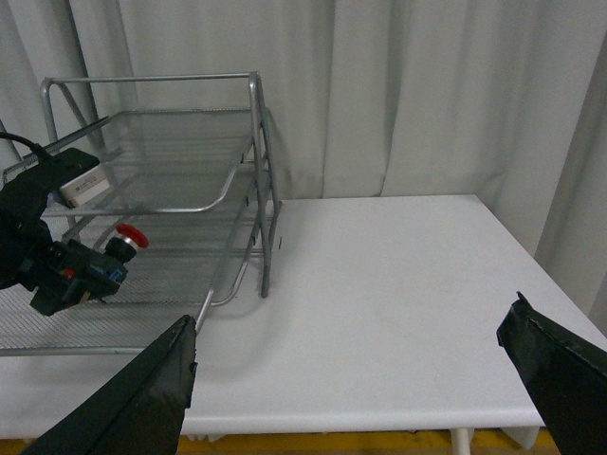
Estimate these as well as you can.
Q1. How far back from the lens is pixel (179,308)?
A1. Its depth is about 48.9 centimetres.

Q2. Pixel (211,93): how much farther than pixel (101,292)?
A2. Depth difference is 30.6 centimetres.

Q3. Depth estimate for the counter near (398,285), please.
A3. 52.5 centimetres from the camera.

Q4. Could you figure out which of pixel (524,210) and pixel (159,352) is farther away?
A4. Looks like pixel (524,210).

